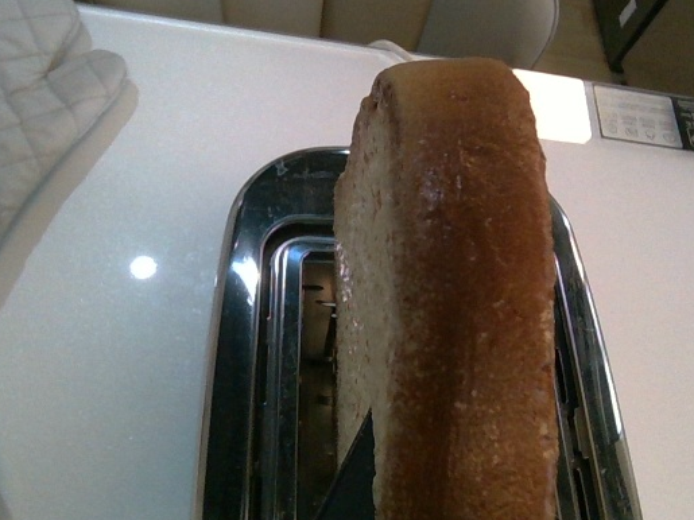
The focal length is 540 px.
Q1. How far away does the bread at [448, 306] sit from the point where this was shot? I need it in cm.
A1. The distance between the lens and the bread at [448, 306] is 5.9 cm.

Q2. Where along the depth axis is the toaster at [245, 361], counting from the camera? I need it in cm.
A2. In camera coordinates, the toaster at [245, 361] has a depth of 18.9 cm.

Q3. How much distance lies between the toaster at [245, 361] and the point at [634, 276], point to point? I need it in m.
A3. The real-world distance between the toaster at [245, 361] and the point at [634, 276] is approximately 0.397 m.

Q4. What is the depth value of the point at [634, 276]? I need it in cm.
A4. In this image, the depth of the point at [634, 276] is roughly 46.1 cm.

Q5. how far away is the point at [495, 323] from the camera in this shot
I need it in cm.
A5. The point at [495, 323] sits 5.9 cm from the camera.

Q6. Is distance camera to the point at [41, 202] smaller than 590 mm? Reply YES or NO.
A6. YES

